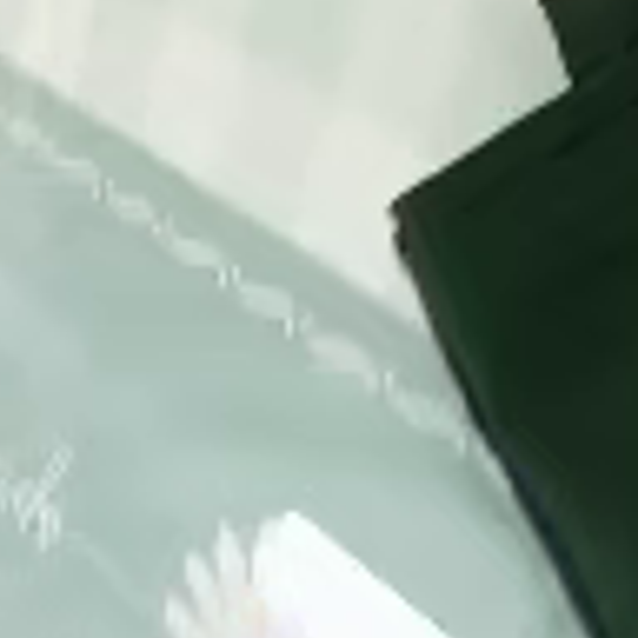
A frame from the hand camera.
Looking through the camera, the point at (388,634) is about 404 mm away.
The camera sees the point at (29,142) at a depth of 533 mm.
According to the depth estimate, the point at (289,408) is 432 mm from the camera.
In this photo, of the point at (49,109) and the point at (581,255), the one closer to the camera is the point at (581,255).
